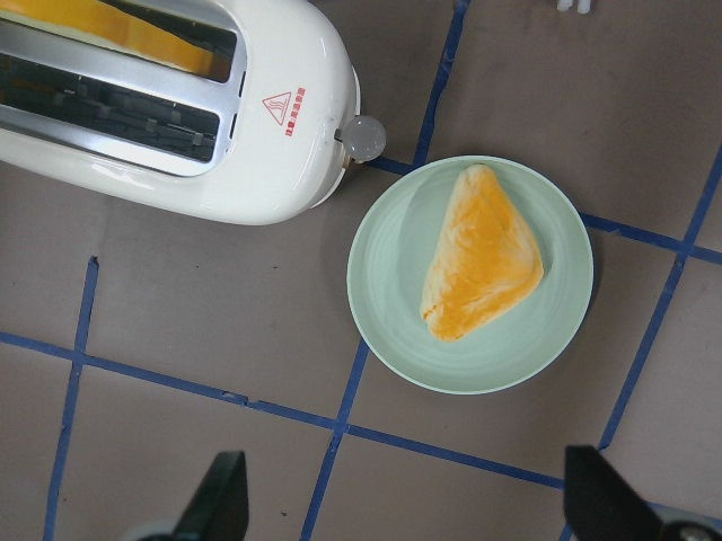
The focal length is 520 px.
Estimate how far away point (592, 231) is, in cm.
43.5
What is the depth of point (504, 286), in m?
0.404
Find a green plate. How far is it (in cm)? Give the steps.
Location: (504, 352)
Opposite edges: (383, 362), (557, 188)
Size in the image = √((557 − 383)² + (362 − 188)²) = 246 px
True size ≈ 19.9 cm
Distance = focal length × true size ÷ size in the image = 520 × 19.9 ÷ 246 = 42.1 cm
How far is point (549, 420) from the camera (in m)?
0.471
